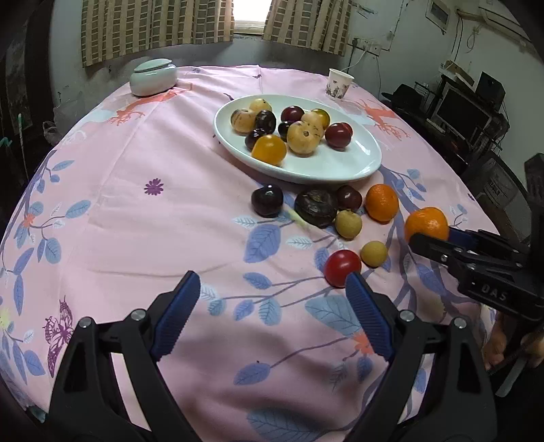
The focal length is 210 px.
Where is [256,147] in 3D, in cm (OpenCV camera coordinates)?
(-1.8, -7.8, 23.1)

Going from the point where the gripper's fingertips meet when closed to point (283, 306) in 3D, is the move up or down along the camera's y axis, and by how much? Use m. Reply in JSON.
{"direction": "down", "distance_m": 0.035}

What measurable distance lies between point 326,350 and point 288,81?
65.3 centimetres

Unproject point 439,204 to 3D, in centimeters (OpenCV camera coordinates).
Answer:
(28.5, -1.9, 27.1)

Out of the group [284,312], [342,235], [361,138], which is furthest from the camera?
[361,138]

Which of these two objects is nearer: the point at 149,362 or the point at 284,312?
the point at 149,362

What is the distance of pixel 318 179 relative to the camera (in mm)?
208

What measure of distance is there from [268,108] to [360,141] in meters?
0.17

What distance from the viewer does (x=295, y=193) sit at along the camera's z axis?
0.770 ft

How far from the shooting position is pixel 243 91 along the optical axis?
443 millimetres

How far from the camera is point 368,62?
0.98 meters

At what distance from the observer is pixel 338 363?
0.12 metres

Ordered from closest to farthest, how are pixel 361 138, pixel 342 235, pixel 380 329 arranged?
pixel 380 329 → pixel 342 235 → pixel 361 138

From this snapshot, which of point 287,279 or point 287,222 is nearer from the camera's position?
point 287,279

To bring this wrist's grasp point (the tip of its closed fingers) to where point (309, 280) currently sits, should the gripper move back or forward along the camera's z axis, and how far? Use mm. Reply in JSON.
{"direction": "forward", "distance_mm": 38}

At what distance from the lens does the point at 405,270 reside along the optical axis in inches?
7.45

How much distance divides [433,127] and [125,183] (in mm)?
1373

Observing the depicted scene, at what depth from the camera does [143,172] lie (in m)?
0.23

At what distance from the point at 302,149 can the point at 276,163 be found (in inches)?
1.97

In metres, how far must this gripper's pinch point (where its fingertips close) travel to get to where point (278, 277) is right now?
0.04

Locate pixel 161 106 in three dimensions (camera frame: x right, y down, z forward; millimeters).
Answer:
(-233, -230, 354)

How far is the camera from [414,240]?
0.484 feet

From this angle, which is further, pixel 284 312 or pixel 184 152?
pixel 184 152

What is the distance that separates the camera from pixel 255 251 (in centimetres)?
18.2

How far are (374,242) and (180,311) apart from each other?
17.4cm

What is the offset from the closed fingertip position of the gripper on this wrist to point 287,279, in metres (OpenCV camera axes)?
(0.013, 0.018, 0.037)

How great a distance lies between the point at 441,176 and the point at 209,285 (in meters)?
0.45
